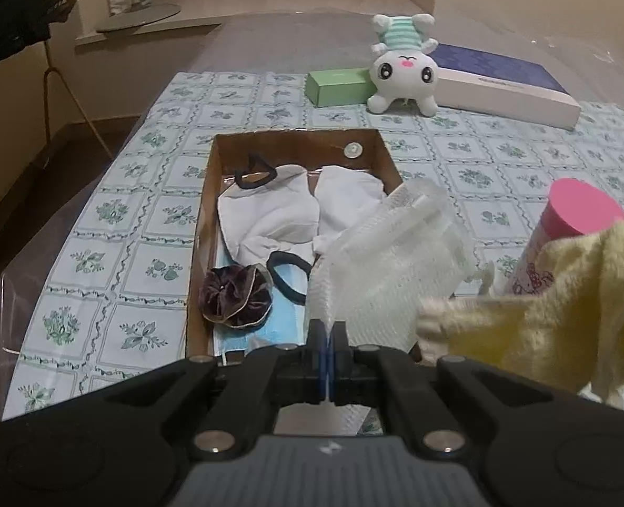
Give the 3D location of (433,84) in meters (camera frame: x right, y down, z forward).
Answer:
(0.214, -0.298, 0.624)

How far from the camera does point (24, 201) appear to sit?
1287 mm

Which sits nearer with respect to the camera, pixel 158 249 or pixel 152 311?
pixel 152 311

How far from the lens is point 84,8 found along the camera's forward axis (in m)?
1.232

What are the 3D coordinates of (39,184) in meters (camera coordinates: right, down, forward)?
(-1.178, -0.278, 1.371)

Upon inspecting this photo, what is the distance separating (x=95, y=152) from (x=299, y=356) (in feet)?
5.784

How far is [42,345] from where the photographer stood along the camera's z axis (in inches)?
12.81

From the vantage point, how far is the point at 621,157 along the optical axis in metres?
0.596

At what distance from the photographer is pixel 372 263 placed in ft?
0.527

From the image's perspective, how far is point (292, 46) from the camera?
919 mm

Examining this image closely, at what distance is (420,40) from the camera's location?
59.8 centimetres

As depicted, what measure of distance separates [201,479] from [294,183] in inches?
17.16

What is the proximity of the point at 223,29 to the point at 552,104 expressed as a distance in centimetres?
97.0

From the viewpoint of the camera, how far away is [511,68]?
2.410 feet

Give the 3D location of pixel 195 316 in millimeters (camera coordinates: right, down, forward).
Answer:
(-94, 51, 305)

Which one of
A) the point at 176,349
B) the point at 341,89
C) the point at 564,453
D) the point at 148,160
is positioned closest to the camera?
the point at 564,453

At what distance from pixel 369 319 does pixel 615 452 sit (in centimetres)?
11.7

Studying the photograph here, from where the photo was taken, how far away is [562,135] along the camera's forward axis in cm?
63.5

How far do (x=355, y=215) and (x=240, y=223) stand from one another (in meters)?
0.129

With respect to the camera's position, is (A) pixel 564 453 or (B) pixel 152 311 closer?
(A) pixel 564 453

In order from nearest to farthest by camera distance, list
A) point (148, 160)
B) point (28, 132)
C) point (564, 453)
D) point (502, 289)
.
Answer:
point (564, 453), point (502, 289), point (148, 160), point (28, 132)

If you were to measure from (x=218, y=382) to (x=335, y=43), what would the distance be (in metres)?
1.041

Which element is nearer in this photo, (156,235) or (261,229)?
(261,229)
